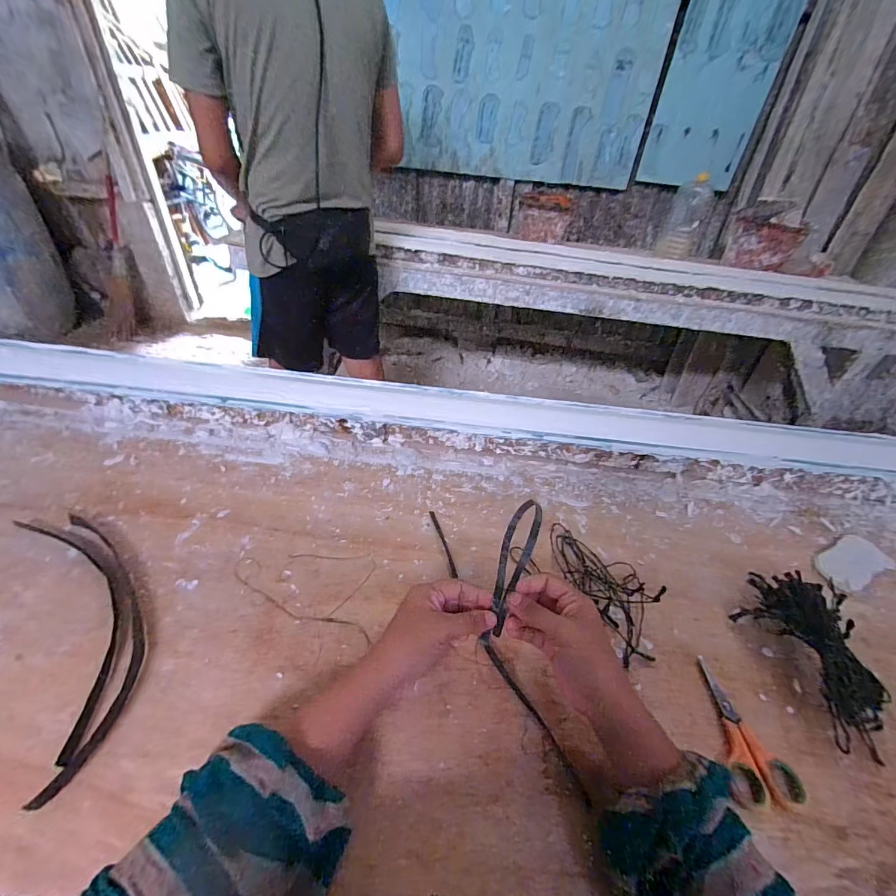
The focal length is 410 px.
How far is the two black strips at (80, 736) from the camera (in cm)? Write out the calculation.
Edge pixels: (30, 521), (39, 809)
True size across the line of sight ≈ 27.8 cm
Size in pixels = √((39 − 30)² + (809 − 521)²) = 288 px
Depth = focal length × true size ÷ size in pixels = 410 × 27.8 ÷ 288 = 39.6 cm
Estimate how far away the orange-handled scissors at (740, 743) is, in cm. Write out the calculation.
Edge pixels: (696, 662), (805, 798)
True size across the line of sight ≈ 15.9 cm
Size in pixels = √((805 − 696)² + (798 − 662)²) = 174 px
Depth = focal length × true size ÷ size in pixels = 410 × 15.9 ÷ 174 = 37.5 cm
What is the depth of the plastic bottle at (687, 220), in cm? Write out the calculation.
Edge pixels: (705, 171), (671, 258)
True size across the line of sight ≈ 34.2 cm
Size in pixels = √((705 − 671)² + (258 − 171)²) = 93 px
Depth = focal length × true size ÷ size in pixels = 410 × 34.2 ÷ 93 = 150.8 cm
